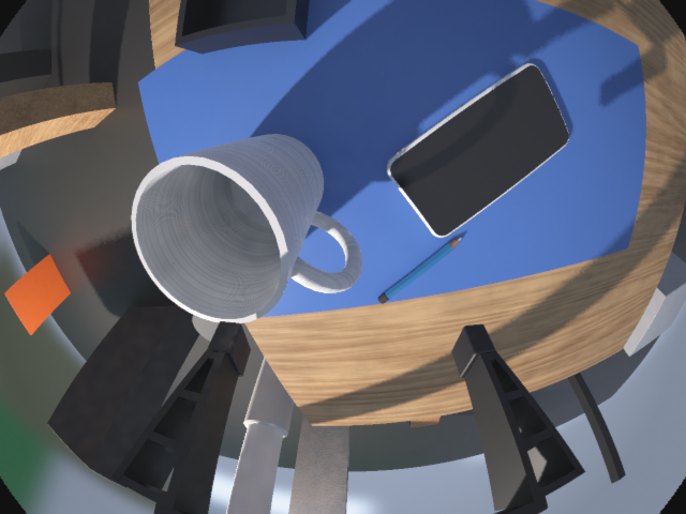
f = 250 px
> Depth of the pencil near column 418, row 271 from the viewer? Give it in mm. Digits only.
211
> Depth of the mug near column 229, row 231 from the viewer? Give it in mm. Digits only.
169
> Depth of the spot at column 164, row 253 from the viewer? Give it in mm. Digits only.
109
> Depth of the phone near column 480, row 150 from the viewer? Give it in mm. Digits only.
155
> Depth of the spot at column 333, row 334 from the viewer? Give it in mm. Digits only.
266
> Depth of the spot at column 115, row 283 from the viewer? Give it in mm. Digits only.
1253
